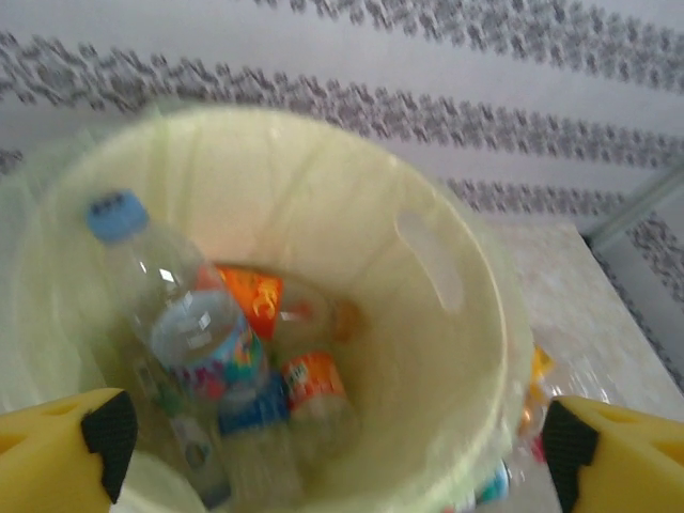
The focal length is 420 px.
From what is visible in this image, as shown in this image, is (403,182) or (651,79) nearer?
(403,182)

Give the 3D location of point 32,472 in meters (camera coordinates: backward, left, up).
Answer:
(-0.065, 0.047, -0.033)

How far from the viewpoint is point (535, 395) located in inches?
21.33

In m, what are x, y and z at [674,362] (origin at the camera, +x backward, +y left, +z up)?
(-0.755, -0.618, -0.187)

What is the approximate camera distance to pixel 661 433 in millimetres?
72

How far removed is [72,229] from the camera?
22.4 cm

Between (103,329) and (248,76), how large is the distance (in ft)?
0.96

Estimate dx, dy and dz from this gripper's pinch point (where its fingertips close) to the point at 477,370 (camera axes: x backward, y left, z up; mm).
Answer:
(-158, -85, -32)

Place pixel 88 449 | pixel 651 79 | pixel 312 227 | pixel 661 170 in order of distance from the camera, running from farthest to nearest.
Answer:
pixel 661 170
pixel 651 79
pixel 312 227
pixel 88 449

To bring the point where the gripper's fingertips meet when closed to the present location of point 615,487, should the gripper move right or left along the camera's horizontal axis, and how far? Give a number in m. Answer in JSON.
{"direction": "right", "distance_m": 0.047}

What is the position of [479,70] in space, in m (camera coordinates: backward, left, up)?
(-0.489, -0.169, 0.223)

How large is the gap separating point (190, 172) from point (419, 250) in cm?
18.0

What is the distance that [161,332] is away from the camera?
0.29 metres

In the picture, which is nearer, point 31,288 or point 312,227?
point 31,288

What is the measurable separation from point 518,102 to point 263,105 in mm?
331

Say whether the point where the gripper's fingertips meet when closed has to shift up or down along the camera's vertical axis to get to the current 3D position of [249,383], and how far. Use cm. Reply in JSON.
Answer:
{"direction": "down", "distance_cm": 6.5}

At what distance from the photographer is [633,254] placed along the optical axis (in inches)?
32.49

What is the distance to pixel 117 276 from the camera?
0.26m

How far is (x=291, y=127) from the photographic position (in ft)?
1.01

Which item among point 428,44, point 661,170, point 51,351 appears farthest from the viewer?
point 661,170

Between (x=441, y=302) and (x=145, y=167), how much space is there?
0.23 m

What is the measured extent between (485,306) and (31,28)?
1.398ft

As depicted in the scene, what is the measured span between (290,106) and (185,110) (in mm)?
218

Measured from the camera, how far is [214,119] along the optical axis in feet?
0.94

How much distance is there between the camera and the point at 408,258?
33.3cm

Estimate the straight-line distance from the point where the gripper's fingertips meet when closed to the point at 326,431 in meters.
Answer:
0.31

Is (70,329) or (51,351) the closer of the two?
(51,351)
